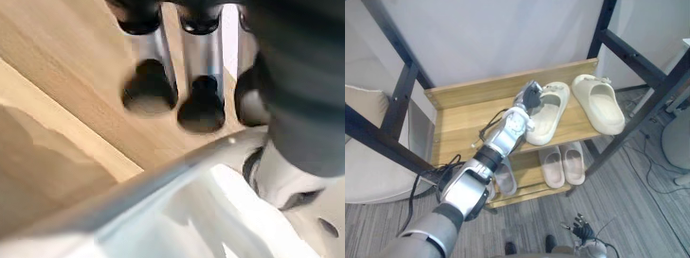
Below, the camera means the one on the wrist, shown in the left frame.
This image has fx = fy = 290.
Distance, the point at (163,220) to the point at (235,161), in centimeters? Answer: 7.5 centimeters
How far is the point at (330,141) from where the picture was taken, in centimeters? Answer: 5.5 centimeters
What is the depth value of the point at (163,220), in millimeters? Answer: 169 millimeters
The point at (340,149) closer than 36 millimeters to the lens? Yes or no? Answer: no
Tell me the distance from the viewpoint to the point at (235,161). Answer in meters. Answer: 0.114 meters
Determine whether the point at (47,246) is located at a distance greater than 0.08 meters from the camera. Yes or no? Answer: yes
